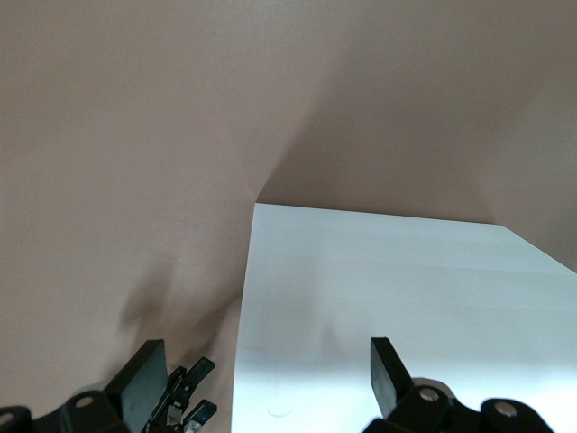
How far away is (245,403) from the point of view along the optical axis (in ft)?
0.679

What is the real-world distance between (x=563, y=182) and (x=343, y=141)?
0.314 metres

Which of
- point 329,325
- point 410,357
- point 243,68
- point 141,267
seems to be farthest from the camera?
point 141,267

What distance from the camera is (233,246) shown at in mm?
490

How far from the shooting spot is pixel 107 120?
418 mm

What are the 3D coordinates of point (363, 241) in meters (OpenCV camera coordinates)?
(0.080, 0.026, 0.384)

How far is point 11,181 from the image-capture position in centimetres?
44.1

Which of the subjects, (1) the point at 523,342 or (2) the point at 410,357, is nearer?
(2) the point at 410,357

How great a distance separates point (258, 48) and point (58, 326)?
499 millimetres

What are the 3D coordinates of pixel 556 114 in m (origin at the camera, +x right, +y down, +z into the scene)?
(0.337, -0.132, 0.438)

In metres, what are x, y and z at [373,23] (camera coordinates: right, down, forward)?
(0.094, -0.220, 0.391)

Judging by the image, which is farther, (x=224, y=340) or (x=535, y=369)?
(x=224, y=340)

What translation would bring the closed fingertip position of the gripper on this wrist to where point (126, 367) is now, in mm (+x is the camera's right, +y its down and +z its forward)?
(-48, -6, -40)

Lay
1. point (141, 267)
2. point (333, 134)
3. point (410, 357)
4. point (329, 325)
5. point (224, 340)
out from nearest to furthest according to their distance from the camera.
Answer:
point (410, 357), point (329, 325), point (333, 134), point (141, 267), point (224, 340)

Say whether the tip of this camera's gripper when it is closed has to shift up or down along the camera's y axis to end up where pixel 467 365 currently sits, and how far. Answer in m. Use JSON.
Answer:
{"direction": "down", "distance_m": 0.037}

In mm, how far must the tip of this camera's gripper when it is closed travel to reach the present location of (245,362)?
51

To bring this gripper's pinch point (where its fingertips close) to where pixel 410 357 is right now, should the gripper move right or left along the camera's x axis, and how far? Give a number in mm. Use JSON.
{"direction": "right", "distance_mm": 89}

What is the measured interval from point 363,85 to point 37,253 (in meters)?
0.490

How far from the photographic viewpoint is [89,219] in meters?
0.465

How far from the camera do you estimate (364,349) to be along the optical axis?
0.227 m

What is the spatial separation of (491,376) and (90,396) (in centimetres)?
22.9

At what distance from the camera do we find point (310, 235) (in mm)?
380

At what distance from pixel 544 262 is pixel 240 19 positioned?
435mm

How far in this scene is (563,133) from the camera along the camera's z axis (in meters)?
0.448

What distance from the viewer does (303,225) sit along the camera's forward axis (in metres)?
0.405

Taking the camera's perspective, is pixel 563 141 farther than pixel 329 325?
Yes

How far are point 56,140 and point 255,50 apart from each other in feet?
0.875
